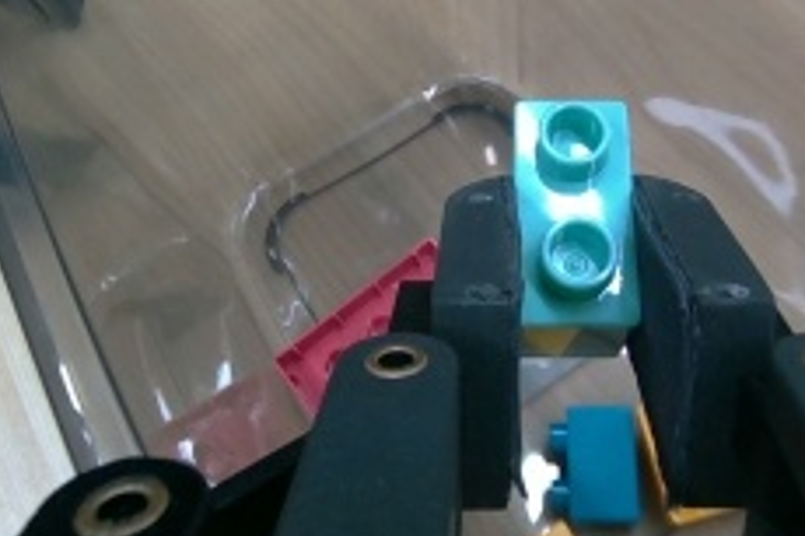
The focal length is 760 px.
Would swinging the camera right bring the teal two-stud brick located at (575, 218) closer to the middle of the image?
Yes.
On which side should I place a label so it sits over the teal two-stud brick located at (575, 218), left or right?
Right.
